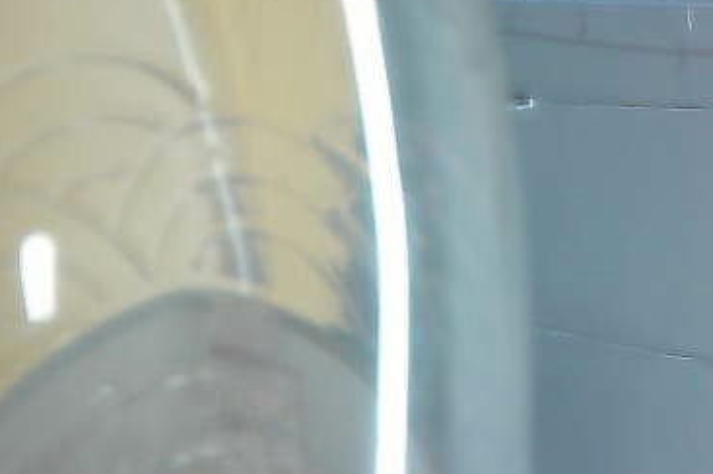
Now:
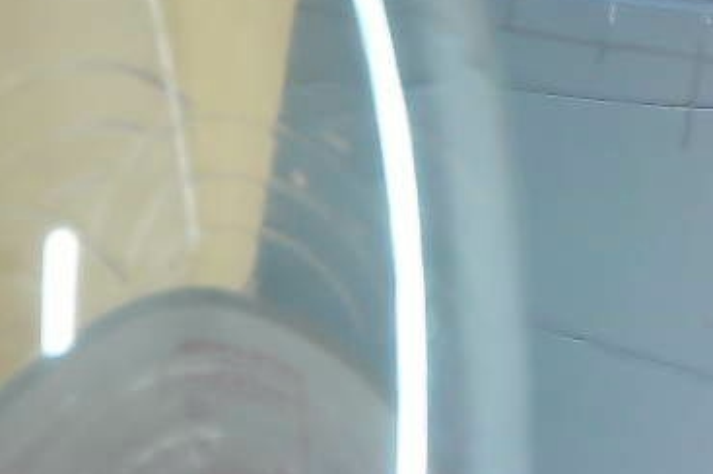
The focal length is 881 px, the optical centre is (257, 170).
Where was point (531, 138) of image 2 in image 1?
[614, 152]
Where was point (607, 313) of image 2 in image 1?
[709, 327]
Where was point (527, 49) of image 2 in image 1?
[602, 62]
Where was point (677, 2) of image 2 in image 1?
out of view
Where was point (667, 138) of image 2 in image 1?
out of view
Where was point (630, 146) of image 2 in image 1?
out of view
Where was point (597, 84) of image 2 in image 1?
[679, 92]
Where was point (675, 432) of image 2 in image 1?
out of view
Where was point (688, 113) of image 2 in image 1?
out of view
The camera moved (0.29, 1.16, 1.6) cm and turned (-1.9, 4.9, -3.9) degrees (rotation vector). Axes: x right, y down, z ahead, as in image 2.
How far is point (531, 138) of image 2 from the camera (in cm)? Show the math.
In image 1: (614, 152)
Lens distortion: small
Without the rotation = (614, 152) rotated by (1.9, -4.9, 3.9) degrees = (531, 145)
Parallax in y = 145 - 138 = 7 px, too small to triangulate
Depth ~ 160.5 cm
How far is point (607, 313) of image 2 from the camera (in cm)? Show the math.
In image 1: (709, 327)
Lens distortion: small
Without the rotation = (709, 327) rotated by (1.9, -4.9, 3.9) degrees = (605, 318)
Parallax in y = 318 - 313 = 5 px, too small to triangulate
Depth ~ 157.9 cm
